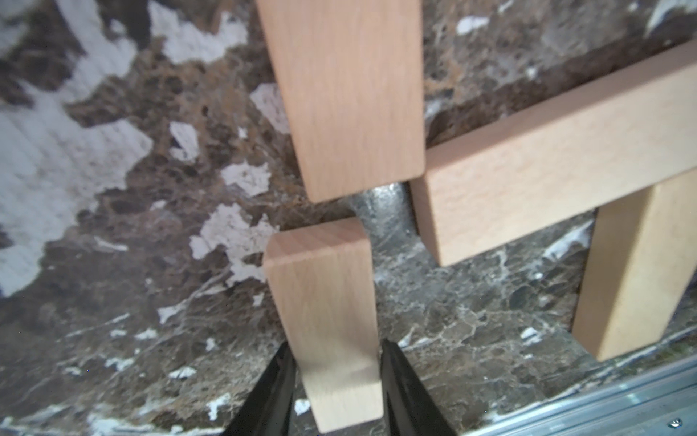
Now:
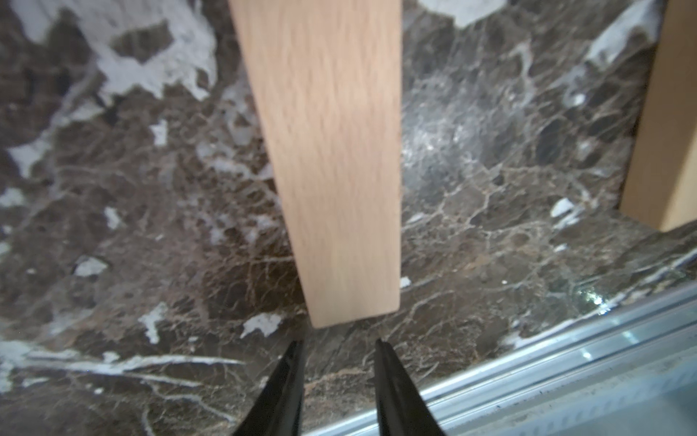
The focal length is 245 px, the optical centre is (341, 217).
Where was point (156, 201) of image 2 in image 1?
[243, 334]
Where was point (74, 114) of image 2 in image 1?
[206, 291]
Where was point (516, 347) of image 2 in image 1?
[494, 421]
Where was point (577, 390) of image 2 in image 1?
out of view
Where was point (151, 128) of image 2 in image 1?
[253, 297]
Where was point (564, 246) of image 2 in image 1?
[531, 355]
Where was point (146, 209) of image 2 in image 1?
[235, 339]
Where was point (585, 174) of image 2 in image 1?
[545, 314]
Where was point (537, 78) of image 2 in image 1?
[510, 266]
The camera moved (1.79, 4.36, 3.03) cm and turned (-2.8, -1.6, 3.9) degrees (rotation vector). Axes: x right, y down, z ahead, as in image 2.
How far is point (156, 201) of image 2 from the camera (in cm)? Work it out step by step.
In image 1: (243, 334)
Lens distortion: small, but non-square pixels can throw off triangulation
Depth by eye ≈ 6.6 cm
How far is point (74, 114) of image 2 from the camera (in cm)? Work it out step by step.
In image 1: (206, 291)
Lens distortion: small
Corrected for the turn = (206, 291) rotated by (2.8, 1.6, -3.9) degrees = (221, 286)
Disparity in y = 286 − 114 = 172 px
Pixels from centre = 286 − 217 = 69 px
Depth = (focal length × move down − pixels from centre × move ahead) / disparity = (245 × 4.36 − 69 × 3.03) / 172 = (1068.2 − 209.07) / 172 = 859.13 / 172 = 5.0 cm
